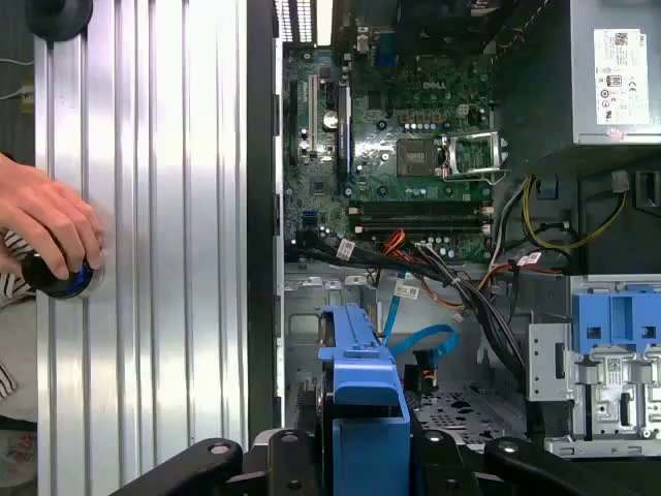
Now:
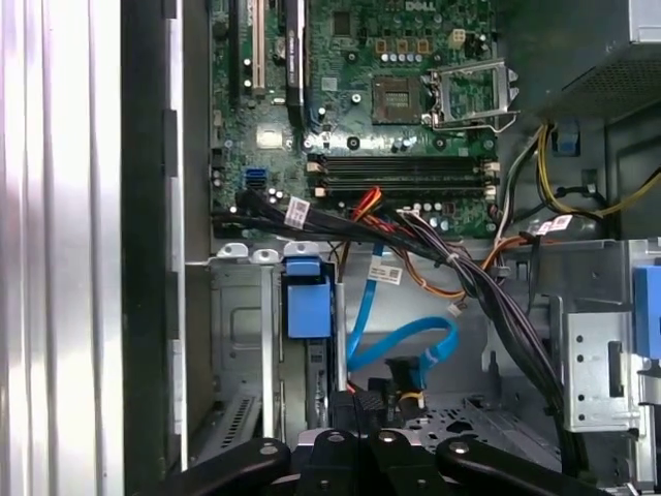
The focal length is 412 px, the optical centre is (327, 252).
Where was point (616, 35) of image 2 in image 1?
[565, 135]
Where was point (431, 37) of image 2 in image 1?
[442, 109]
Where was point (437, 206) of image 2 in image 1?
[446, 239]
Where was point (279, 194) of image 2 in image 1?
[327, 230]
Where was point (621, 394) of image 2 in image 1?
[563, 377]
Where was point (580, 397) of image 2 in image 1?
[536, 378]
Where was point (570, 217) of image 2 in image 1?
[540, 254]
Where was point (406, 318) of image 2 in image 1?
[422, 324]
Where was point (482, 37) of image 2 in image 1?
[482, 110]
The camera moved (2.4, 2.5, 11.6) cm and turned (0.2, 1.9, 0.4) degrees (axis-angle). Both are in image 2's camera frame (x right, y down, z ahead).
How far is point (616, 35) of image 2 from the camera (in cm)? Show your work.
Same point in image 1: (565, 135)
Lens distortion: small
Without the rotation = (565, 135) rotated by (-0.2, -1.9, -0.4) degrees = (546, 137)
Disparity in y = 137 - 35 = 102 px
Pixels from centre = 137 - 252 = -115 px
Depth = (focal length * move down - pixels from centre * move ahead) / disparity = (412 * 2.5 - (-115) * 11.6) / 102 = (1030 - (-1334)) / 102 = 2364 / 102 = 23.2 cm
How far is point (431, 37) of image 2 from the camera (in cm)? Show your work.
Same point in image 1: (442, 109)
Lens distortion: small
Without the rotation = (442, 109) rotated by (-0.2, -1.9, -0.4) degrees = (426, 111)
Disparity in y = 111 - 37 = 74 px
Pixels from centre = 111 - 252 = -141 px
Depth = (focal length * move down - pixels from centre * move ahead) / disparity = (412 * 2.5 - (-141) * 11.6) / 74 = (1030 - (-1635.6)) / 74 = 2665.6 / 74 = 36.0 cm
